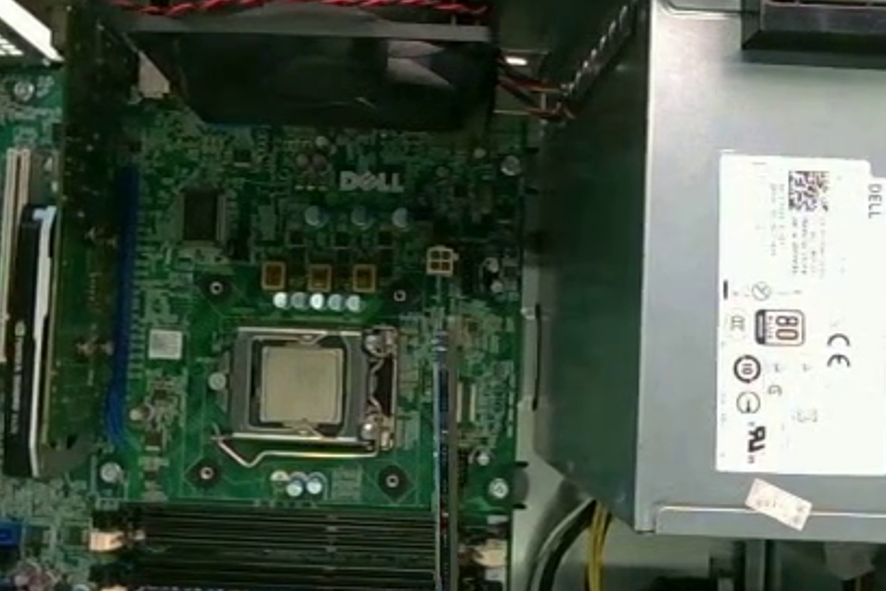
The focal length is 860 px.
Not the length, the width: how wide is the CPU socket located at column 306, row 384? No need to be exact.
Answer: 2 inches
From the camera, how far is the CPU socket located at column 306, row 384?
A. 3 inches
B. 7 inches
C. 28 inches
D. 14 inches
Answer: D.
